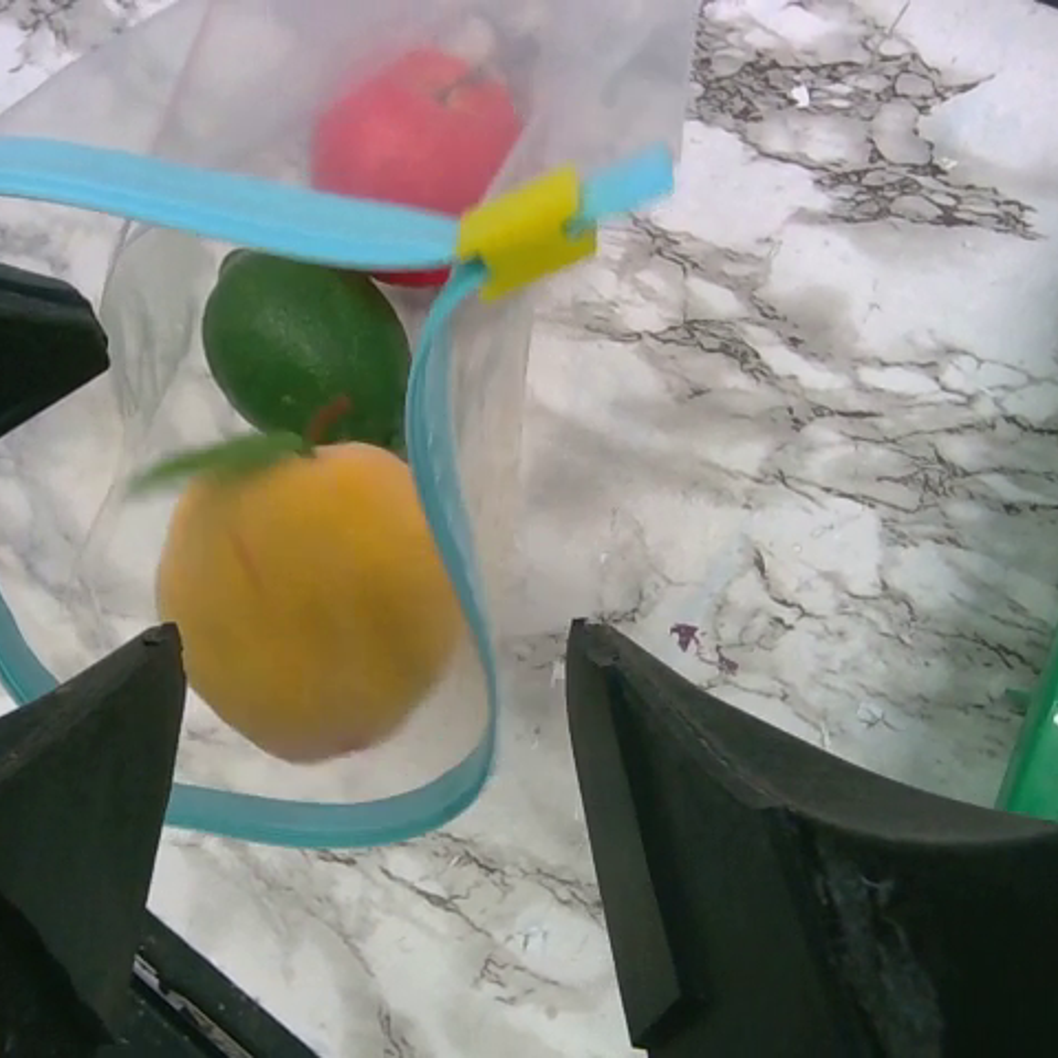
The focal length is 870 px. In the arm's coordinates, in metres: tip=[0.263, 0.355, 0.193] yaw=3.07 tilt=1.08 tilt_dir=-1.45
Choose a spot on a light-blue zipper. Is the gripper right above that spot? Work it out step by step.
Light-blue zipper: at (292, 221)
Going straight down, the gripper lands at: (571, 667)
Offset right in the image ≈ 0.011 m (measured parallel to the ground, though from here the point appears left of the landing spot)
Offset up in the image ≈ 0.050 m
Image right, in the arm's axes = (cos(yaw), sin(yaw)) = (cos(3.07), sin(3.07)) = (-0.997, 0.072)
Image up, in the arm's axes = (-sin(yaw), cos(yaw)) = (-0.072, -0.997)
Move = offset right · image right + offset up · image up = 0.011 · (-0.997, 0.072) + 0.050 · (-0.072, -0.997) = (-0.015, -0.049) m
Goal = tip + move = (0.263, 0.355) + (-0.015, -0.049) = (0.248, 0.306) m
Distance to move = √((-0.015)² + (-0.049)²) = 0.051 m
Lined up (within 0.02 m)? 0.051 ≥ 0.02, so no
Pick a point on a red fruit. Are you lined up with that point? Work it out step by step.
Red fruit: at (419, 137)
Going straight down, the gripper lands at: (571, 667)
Offset right in the image ≈ -0.026 m
Offset up in the image ≈ 0.170 m
Image right, in the arm's axes = (cos(yaw), sin(yaw)) = (cos(3.07), sin(3.07)) = (-0.997, 0.072)
Image up, in the arm's axes = (-sin(yaw), cos(yaw)) = (-0.072, -0.997)
Move = offset right · image right + offset up · image up = -0.026 · (-0.997, 0.072) + 0.170 · (-0.072, -0.997) = (0.014, -0.171) m
Goal = tip + move = (0.263, 0.355) + (0.014, -0.171) = (0.277, 0.184) m
Distance to move = √(0.014² + (-0.171)²) = 0.172 m
Lined up (within 0.02 m)? 0.172 ≥ 0.02, so no
